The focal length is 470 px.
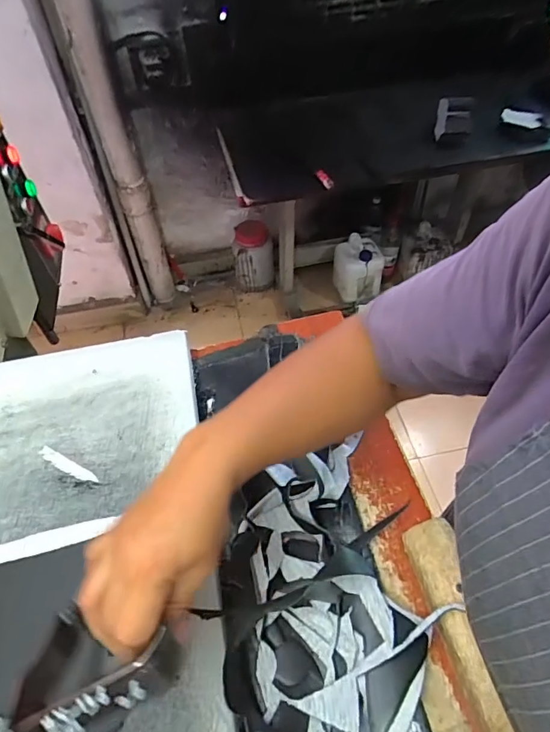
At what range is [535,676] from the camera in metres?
0.239

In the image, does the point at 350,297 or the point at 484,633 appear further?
the point at 350,297

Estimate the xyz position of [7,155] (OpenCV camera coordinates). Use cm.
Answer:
(-43.8, -34.6, 76.3)

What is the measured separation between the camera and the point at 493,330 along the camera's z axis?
0.956 ft

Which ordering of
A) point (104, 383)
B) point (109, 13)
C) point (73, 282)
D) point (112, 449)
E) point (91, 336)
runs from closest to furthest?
point (112, 449)
point (104, 383)
point (109, 13)
point (73, 282)
point (91, 336)

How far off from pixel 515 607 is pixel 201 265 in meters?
2.074

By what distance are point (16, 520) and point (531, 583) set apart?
44.5 cm

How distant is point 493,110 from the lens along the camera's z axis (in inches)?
53.72

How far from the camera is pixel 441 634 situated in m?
0.392

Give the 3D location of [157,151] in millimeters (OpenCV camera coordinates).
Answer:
(-426, -784, 1696)

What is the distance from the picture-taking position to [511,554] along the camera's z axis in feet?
0.838

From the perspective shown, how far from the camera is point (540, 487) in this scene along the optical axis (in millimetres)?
243

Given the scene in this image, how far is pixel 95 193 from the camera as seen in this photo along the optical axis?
5.255 ft

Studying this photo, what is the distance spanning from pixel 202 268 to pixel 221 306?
24.5 cm

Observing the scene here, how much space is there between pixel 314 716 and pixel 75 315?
6.188 ft

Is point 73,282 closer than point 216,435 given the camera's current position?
No

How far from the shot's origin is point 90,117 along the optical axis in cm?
145.6

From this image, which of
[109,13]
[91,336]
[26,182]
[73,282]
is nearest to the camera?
[26,182]

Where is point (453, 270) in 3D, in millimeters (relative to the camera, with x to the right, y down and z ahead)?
(123, -66, 321)

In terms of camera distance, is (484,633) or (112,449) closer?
(484,633)

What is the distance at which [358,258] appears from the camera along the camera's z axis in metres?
1.832

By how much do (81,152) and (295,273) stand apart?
932 mm

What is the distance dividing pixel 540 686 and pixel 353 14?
1.695m
